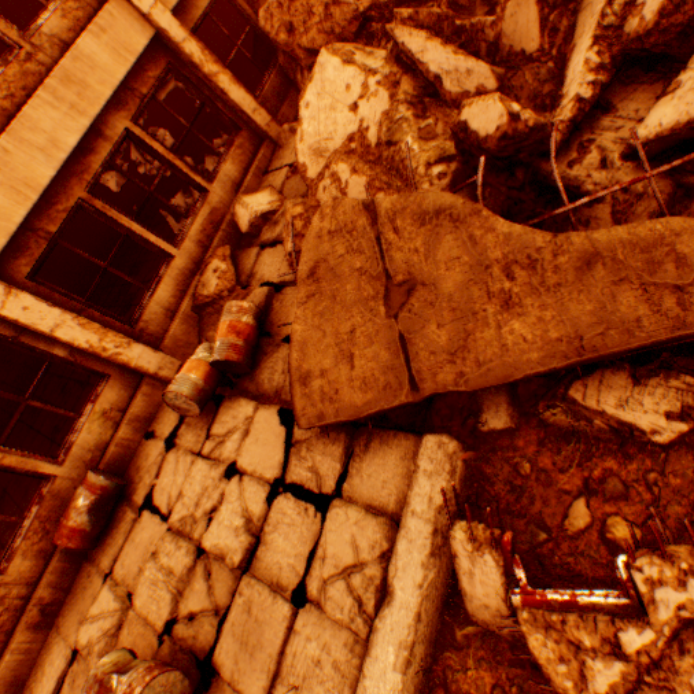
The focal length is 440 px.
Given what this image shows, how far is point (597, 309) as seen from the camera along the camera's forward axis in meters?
2.78

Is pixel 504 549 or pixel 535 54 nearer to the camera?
pixel 504 549

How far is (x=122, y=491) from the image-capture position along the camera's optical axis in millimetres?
6562

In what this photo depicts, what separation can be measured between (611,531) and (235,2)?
10.1 meters

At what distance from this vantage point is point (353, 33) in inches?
267

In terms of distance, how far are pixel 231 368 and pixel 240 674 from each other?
3.30 m

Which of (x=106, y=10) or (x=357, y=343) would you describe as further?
(x=106, y=10)

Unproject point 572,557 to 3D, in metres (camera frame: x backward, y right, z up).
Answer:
(-2.90, 1.49, -1.37)

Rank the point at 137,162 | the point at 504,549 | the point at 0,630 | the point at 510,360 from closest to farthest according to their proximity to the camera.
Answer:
the point at 504,549 < the point at 510,360 < the point at 0,630 < the point at 137,162

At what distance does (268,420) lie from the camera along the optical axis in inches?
215

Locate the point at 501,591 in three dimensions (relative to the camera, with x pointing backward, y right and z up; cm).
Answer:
(-293, 102, -158)

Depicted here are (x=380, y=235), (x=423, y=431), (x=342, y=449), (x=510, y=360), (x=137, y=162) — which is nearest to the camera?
(x=510, y=360)

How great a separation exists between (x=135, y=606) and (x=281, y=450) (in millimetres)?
2450

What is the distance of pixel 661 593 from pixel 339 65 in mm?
6477

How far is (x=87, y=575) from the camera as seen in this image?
6.48m

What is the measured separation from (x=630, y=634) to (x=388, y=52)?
650 cm

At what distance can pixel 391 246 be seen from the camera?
12.3ft

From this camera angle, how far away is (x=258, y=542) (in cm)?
472

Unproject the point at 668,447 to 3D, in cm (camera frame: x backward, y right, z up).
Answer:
(-295, 223, -69)

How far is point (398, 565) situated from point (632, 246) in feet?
9.39

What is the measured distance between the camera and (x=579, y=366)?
3.23 m

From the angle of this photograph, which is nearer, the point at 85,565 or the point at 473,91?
the point at 473,91

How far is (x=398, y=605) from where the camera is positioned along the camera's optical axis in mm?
3396
